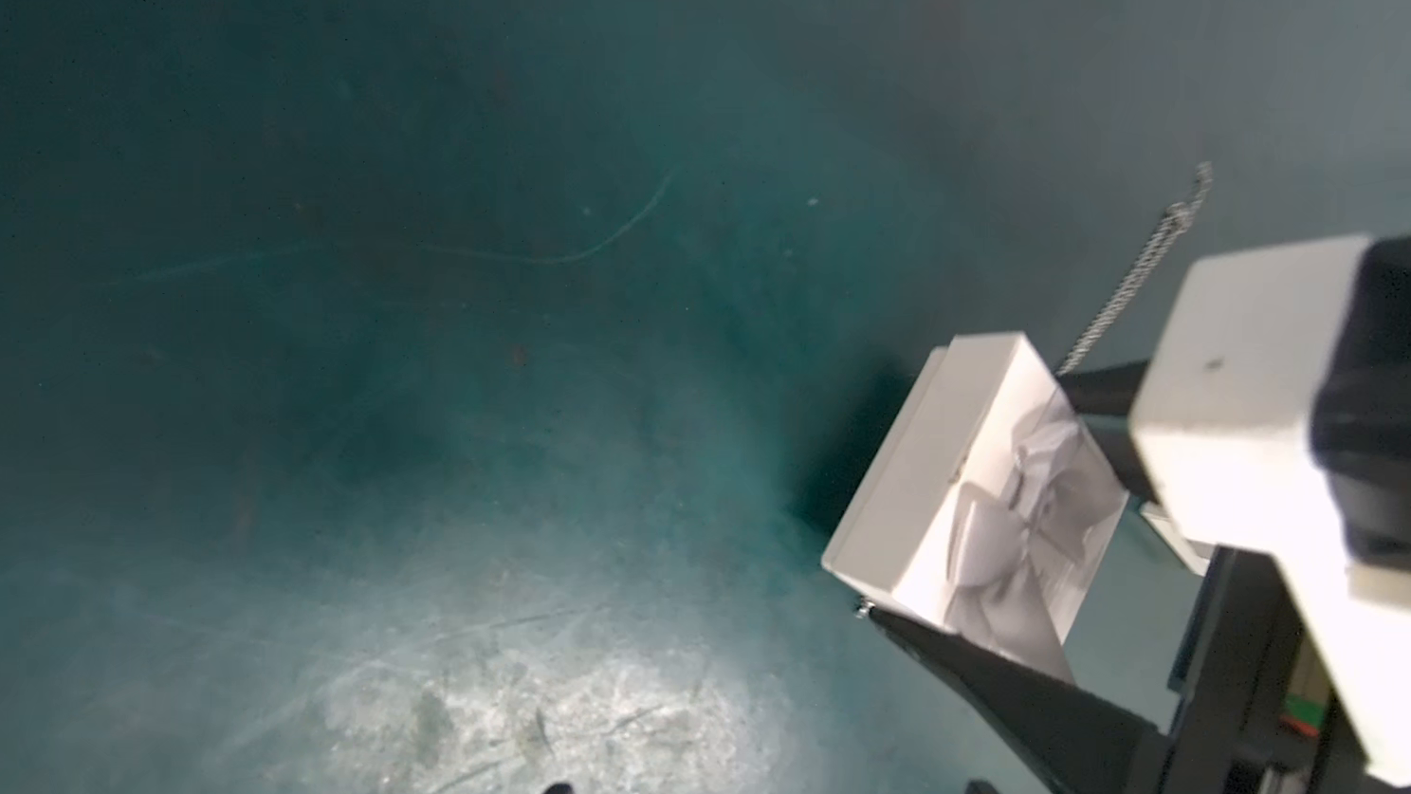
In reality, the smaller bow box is 0.07 meters wide.
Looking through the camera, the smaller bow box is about 0.16 meters away.
